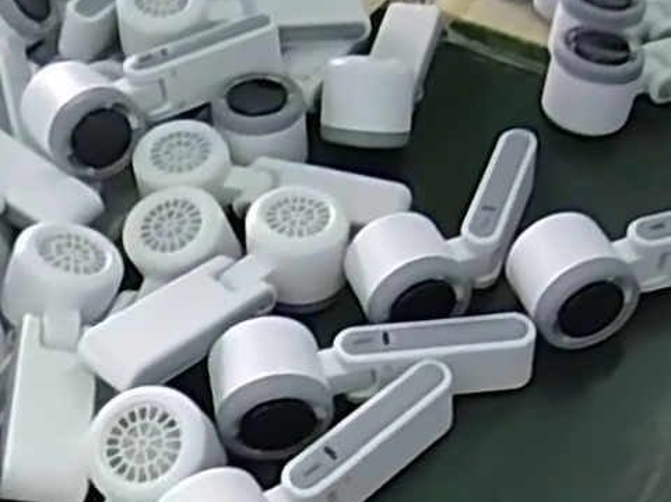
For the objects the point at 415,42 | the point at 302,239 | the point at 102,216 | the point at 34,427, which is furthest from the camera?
the point at 415,42

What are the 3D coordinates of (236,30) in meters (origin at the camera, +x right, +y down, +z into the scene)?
(-0.062, -0.140, 0.664)

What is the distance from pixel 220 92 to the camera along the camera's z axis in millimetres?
658

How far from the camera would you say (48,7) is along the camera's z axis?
0.712 meters

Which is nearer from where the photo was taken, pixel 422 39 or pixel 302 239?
pixel 302 239

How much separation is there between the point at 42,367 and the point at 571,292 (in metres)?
0.270

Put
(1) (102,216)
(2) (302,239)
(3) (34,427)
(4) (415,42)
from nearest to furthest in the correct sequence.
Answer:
(3) (34,427) < (2) (302,239) < (1) (102,216) < (4) (415,42)

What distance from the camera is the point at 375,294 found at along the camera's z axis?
1.802 ft

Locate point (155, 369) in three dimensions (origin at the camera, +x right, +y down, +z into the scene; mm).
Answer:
(-89, 59, 516)

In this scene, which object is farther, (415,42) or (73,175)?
(415,42)

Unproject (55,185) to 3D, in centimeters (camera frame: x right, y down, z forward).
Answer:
(-16.6, -3.9, 62.7)

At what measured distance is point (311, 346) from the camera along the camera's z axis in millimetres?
532

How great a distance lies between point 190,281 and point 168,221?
47 mm

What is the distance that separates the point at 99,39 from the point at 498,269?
31.7 centimetres

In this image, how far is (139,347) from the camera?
52.2cm

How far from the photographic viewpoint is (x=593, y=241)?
1.812ft

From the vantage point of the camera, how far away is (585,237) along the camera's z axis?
55.3cm

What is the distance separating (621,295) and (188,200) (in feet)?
0.809

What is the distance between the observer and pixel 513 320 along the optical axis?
0.530m

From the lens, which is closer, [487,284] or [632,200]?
[487,284]

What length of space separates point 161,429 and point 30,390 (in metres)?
0.071

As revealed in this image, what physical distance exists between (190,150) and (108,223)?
0.067 m

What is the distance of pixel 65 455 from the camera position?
0.494 metres
